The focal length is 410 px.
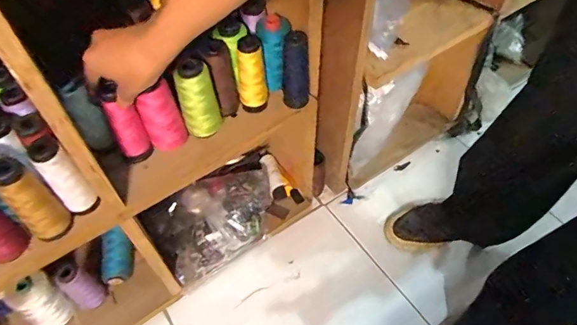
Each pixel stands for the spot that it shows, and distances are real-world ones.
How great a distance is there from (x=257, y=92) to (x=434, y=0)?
1.441 feet

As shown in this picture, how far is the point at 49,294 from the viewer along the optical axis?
67.4 centimetres

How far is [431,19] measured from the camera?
769 mm

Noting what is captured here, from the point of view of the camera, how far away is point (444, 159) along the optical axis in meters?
1.018

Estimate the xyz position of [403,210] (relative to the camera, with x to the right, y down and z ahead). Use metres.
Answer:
(0.263, 0.110, 0.932)

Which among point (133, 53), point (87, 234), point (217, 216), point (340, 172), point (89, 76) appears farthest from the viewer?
point (340, 172)

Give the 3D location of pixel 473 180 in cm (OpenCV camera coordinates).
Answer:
(33.9, 3.2, 74.8)

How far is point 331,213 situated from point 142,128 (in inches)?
20.79

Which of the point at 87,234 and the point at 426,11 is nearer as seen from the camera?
the point at 87,234

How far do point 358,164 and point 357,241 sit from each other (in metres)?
0.171

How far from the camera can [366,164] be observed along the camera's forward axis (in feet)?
3.069

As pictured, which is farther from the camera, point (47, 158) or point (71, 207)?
point (71, 207)

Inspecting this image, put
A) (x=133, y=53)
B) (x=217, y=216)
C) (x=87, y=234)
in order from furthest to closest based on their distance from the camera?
(x=217, y=216), (x=87, y=234), (x=133, y=53)

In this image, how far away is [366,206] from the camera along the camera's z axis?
951mm

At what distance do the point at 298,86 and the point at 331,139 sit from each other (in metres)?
0.276

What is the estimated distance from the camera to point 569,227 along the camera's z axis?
0.598m

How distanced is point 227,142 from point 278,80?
123 millimetres

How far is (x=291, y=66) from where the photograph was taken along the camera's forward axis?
2.028 feet

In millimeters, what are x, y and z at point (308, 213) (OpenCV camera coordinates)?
(46, 116, 932)

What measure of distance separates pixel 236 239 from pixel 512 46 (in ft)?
2.980

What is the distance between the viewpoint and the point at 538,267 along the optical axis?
0.636 m

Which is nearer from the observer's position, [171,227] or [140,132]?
[140,132]

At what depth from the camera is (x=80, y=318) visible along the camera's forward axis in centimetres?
73.2
